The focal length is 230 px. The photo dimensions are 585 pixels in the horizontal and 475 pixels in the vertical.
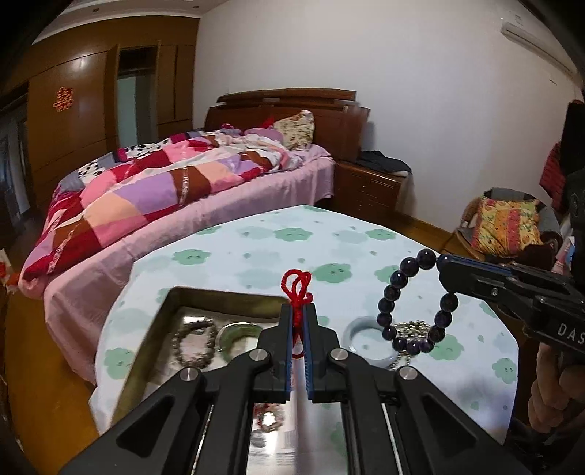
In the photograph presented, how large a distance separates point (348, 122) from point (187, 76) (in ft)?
8.985

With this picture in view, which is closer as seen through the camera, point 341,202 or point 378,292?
point 378,292

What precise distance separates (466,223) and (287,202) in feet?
3.498

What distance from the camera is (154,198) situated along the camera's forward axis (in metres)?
0.728

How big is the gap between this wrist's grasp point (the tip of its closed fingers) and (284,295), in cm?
17.7

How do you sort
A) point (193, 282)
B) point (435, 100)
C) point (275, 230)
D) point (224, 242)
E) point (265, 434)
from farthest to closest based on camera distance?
point (435, 100)
point (275, 230)
point (224, 242)
point (193, 282)
point (265, 434)

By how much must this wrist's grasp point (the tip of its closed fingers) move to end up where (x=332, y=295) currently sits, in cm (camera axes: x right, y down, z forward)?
(5.2, 2.6, 17.9)

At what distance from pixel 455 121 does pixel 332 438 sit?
197.0 centimetres

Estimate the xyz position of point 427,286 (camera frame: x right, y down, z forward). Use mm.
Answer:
(218, 56, 321)

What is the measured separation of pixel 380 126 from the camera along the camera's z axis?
156.8 centimetres

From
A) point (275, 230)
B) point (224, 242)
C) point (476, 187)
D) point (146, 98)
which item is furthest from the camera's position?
point (146, 98)

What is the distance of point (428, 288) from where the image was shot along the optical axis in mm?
317

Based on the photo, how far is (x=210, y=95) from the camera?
242.2cm

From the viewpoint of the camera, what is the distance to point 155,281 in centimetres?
29.3

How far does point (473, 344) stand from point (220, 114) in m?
2.909

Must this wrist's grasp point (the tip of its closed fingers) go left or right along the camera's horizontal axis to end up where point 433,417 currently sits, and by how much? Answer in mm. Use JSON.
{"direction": "right", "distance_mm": 45}

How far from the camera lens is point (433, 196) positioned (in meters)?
1.577

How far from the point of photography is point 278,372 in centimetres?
7.2

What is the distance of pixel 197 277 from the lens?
31.2cm

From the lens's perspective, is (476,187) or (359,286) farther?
(476,187)

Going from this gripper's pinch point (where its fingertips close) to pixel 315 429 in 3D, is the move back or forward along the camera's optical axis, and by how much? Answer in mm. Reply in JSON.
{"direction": "forward", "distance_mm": 28}

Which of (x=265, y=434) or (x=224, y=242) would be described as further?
(x=224, y=242)

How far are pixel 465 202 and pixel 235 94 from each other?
259.6cm

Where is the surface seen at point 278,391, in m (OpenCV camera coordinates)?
(-0.006, 0.047, 0.065)

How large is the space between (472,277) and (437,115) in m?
1.866

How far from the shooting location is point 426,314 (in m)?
0.277

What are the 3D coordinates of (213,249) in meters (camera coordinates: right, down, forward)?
(-0.140, -0.005, 0.371)
